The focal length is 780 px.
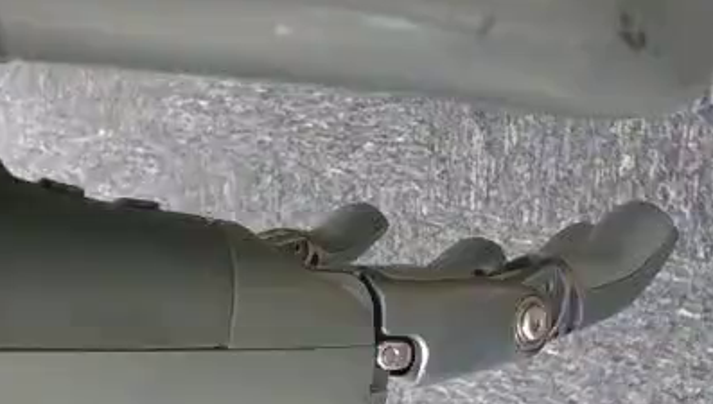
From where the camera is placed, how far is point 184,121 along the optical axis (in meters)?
1.171

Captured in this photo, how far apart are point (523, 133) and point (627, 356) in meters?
0.245

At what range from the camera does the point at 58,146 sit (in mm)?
1461

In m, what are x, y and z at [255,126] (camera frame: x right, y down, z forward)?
(-0.130, -0.101, 1.057)

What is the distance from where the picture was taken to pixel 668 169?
67.3 cm

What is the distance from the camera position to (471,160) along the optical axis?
0.830 m

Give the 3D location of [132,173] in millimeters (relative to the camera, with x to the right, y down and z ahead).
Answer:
(-354, -48, 1304)

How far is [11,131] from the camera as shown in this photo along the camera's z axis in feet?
5.205

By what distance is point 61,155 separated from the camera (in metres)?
1.461

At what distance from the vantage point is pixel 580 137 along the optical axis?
730 millimetres

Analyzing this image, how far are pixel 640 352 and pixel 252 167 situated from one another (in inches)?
22.62

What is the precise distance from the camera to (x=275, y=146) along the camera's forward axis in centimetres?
103.8

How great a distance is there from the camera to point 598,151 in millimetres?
722

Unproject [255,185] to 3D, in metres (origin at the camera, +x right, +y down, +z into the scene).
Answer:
(-0.132, -0.023, 1.085)
